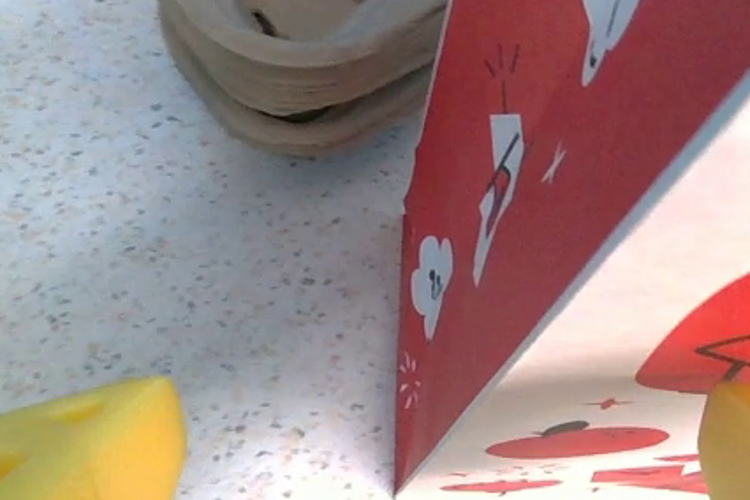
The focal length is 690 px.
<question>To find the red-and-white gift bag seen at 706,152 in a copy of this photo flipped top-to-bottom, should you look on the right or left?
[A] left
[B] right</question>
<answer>[B] right</answer>
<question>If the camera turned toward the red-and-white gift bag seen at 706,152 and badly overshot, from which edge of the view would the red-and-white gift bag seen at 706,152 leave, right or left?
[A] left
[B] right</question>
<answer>[A] left</answer>
